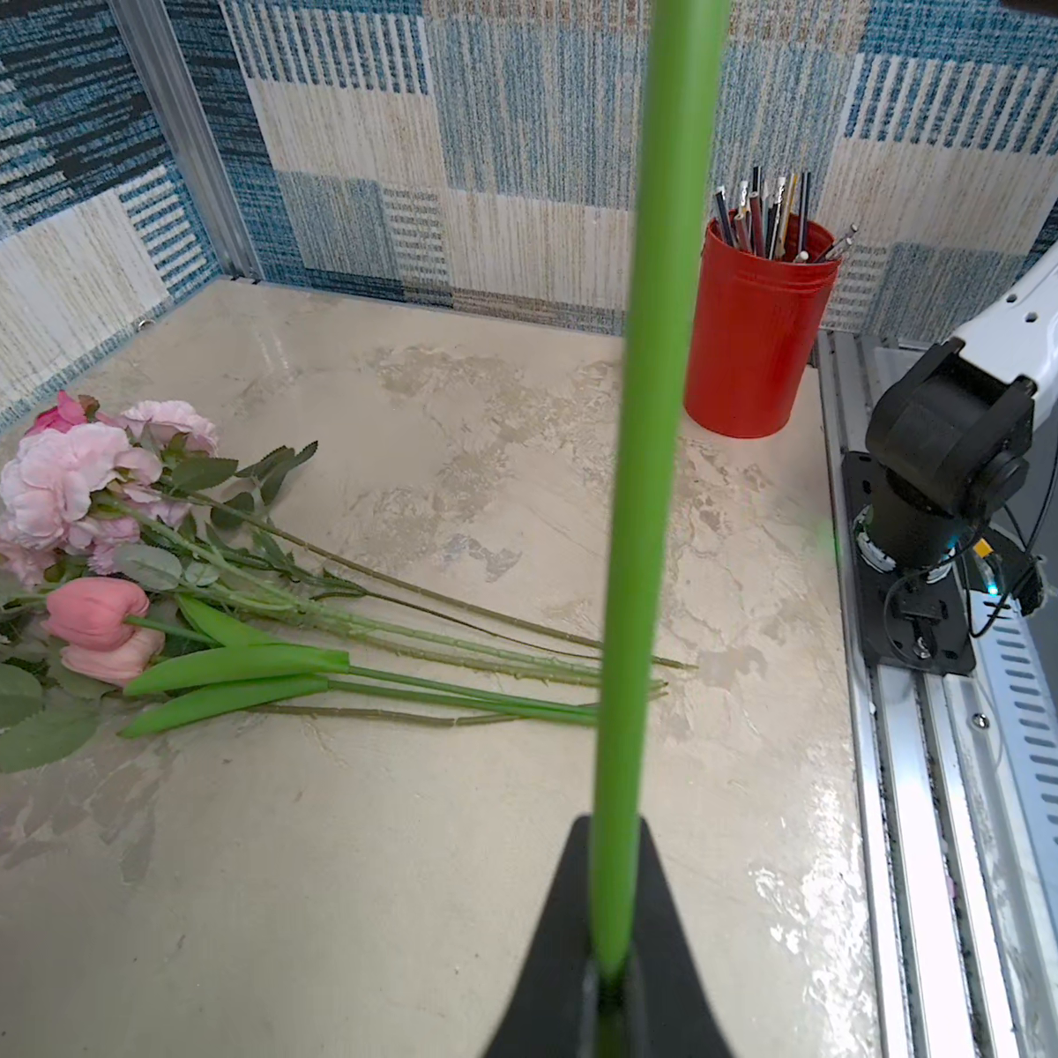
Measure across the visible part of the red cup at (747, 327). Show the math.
True span ~ 14.9 cm
Edge pixels: (715, 431), (769, 260)
Span in pixels = sqrt((769 - 715)**2 + (431 - 260)**2) = 179 px
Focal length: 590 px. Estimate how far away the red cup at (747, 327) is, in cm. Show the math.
Depth = focal length * true span / span in pixels = 590 * 14.9 / 179 = 49.1 cm
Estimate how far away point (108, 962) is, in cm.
27.5
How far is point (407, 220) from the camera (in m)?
0.69
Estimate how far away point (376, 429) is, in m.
0.54
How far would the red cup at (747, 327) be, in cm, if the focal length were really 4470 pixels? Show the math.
Depth = focal length * true span / span in pixels = 4470 * 14.9 / 179 = 372.1 cm
